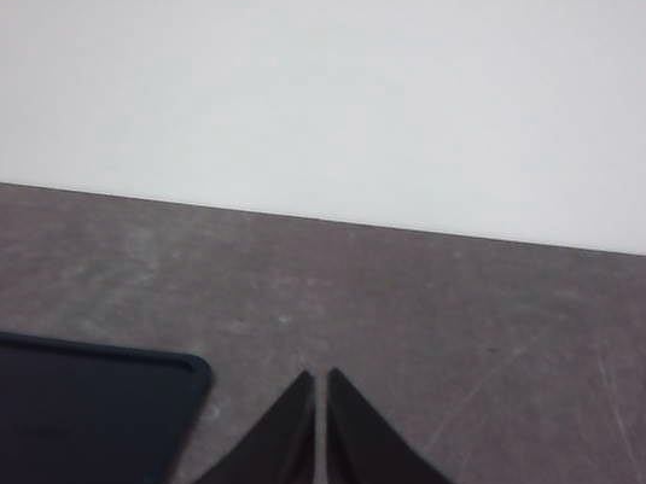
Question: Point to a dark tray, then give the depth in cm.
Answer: x=44, y=435, 33.2 cm

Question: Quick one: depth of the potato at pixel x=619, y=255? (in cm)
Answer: No potato in view, so I can't say.

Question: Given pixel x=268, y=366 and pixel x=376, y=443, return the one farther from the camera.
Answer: Looks like pixel x=268, y=366.

